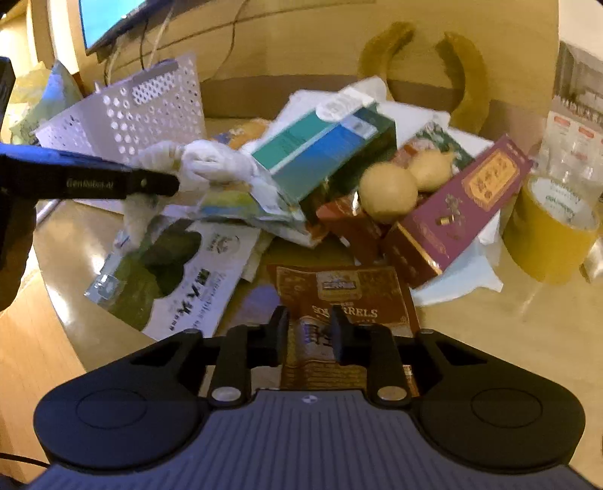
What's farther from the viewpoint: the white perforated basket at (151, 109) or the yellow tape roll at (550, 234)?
white perforated basket
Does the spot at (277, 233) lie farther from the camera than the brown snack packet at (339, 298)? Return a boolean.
True
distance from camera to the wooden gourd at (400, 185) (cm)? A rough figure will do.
17
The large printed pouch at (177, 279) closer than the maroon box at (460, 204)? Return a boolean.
False
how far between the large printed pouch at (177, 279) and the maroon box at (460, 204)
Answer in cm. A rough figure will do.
23
